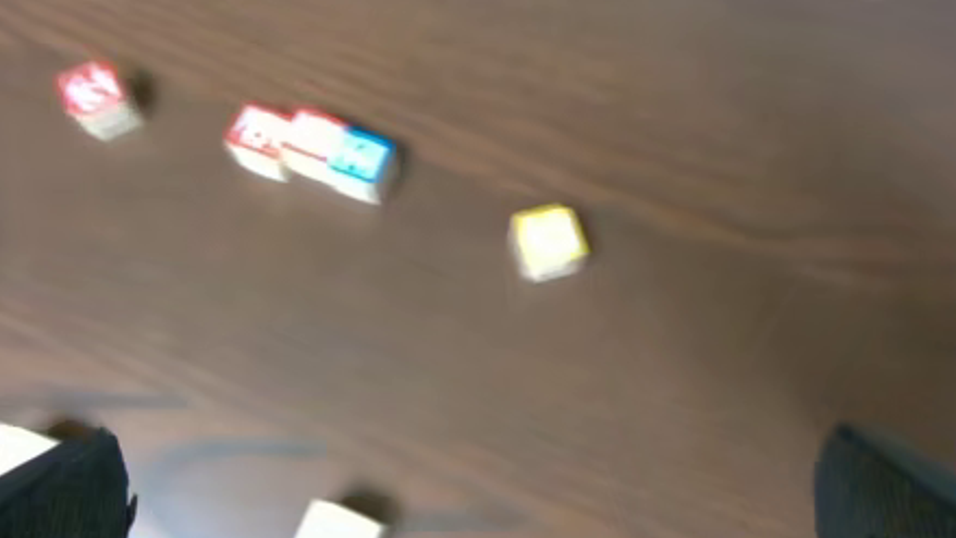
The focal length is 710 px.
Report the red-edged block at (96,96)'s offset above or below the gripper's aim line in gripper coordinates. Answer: Down 3.8 cm.
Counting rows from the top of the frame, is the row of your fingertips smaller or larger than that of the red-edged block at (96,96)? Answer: Larger.
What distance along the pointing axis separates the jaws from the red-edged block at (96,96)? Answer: Roughly 35.4 cm.
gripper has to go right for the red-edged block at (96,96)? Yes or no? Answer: no
